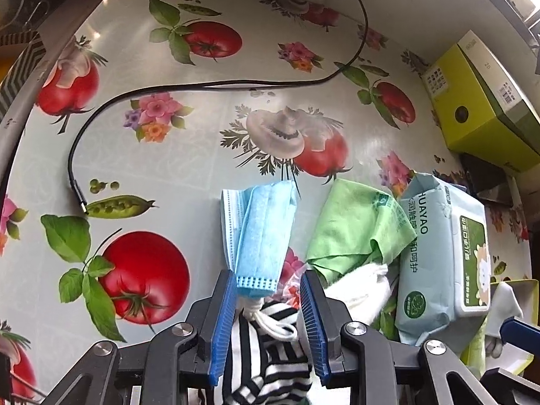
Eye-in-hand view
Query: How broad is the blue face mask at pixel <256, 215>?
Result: 1.7 inches
